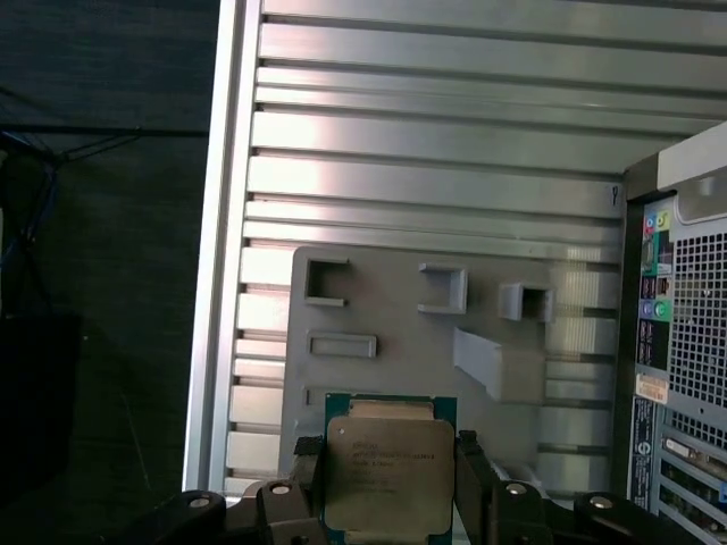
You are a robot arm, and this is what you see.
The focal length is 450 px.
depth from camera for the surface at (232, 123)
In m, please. 0.397 m.
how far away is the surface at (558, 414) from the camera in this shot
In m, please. 0.388 m.
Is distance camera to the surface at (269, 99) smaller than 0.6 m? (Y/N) Y.
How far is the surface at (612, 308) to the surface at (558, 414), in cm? 10.4 cm.
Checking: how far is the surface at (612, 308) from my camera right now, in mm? 390 mm.
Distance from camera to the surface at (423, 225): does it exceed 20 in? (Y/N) N.
